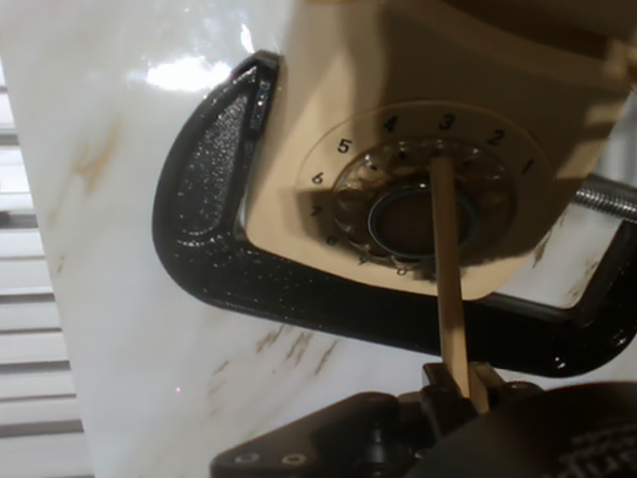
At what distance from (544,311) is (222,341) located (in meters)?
0.199

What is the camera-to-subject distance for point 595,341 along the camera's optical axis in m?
0.369

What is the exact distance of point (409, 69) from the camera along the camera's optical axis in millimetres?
212

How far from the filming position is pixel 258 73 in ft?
0.930

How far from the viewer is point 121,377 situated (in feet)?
1.211

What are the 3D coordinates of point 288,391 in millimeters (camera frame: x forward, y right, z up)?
(381, -19, -96)

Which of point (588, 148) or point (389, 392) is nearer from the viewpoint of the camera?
point (588, 148)

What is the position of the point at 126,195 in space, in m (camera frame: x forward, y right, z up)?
(0.325, -0.101, 0.023)

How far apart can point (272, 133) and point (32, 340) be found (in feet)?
0.657

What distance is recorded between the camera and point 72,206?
32.5 cm

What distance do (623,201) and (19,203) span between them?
32.3cm

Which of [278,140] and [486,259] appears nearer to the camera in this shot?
[278,140]

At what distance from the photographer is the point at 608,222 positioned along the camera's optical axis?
0.351 metres

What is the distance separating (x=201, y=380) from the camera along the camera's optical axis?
0.373m

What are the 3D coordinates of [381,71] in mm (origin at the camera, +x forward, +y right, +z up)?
(213, 23, 60)

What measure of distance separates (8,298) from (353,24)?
25.3cm

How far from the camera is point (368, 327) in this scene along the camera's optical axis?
35.7 centimetres

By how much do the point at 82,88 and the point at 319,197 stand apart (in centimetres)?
13.5

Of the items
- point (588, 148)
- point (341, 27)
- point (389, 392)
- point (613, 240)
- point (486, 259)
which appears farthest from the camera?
point (389, 392)

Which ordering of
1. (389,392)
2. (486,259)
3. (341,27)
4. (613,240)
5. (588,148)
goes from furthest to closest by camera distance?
(389,392), (613,240), (486,259), (588,148), (341,27)

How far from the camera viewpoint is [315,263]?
301 mm

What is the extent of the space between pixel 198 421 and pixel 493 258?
0.217 metres

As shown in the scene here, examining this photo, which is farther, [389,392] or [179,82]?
[389,392]
